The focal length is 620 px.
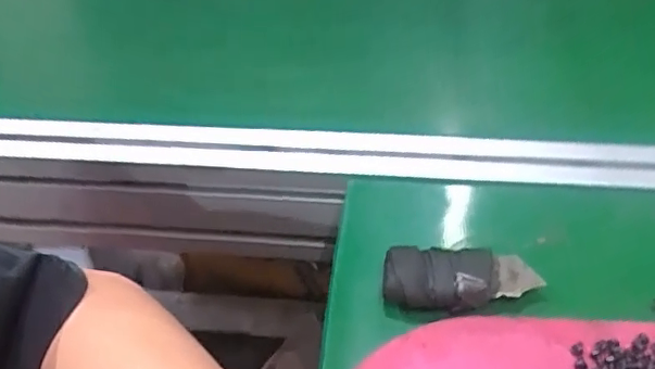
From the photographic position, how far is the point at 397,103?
878 millimetres

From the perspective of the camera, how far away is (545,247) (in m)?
0.313

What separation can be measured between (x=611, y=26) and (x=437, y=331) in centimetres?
80.1

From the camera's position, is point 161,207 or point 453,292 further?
point 161,207

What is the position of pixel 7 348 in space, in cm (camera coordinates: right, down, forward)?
(-12.2, 6.3, 23.5)

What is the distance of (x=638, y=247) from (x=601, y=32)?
70.4cm

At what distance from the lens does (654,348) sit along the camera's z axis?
25.8cm

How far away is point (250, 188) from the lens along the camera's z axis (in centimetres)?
39.1

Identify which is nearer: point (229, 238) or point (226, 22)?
point (229, 238)

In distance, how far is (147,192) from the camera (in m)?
0.405

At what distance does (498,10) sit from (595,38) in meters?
0.256

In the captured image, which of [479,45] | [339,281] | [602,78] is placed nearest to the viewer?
[339,281]

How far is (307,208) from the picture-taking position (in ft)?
1.291

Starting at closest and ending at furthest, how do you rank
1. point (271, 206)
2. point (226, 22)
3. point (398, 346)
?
point (398, 346) < point (271, 206) < point (226, 22)

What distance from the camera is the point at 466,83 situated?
2.752 ft

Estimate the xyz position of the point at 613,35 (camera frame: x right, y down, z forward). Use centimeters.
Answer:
(42.2, -22.1, 92.5)

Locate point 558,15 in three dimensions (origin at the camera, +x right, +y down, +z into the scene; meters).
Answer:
(0.320, -0.234, 0.866)

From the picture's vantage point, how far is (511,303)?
0.287 meters

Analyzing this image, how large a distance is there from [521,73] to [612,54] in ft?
0.566

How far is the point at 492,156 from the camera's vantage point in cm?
37.4

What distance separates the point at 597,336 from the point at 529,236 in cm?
6.9

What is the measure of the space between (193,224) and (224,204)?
0.125ft

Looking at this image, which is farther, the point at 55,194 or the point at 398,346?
the point at 55,194
